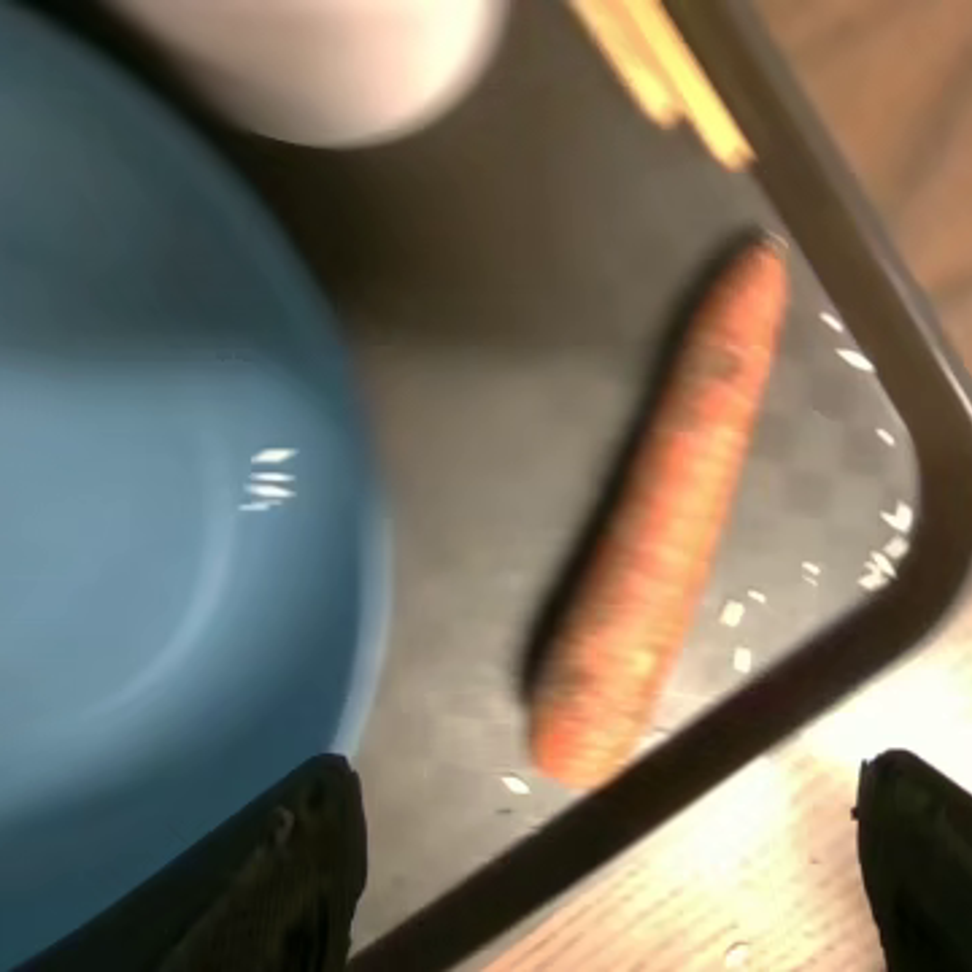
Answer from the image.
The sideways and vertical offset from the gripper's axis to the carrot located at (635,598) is 8 millimeters right and 35 millimeters down.
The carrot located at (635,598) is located 99 millimeters from the end effector's fingertips.
